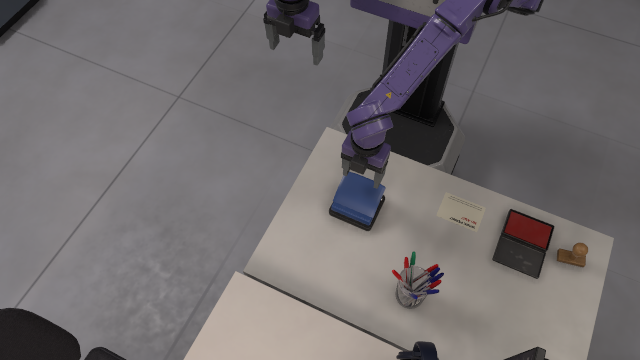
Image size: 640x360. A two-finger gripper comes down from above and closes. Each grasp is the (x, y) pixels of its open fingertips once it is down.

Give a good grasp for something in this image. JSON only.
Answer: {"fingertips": [[565, 245], [589, 258]]}

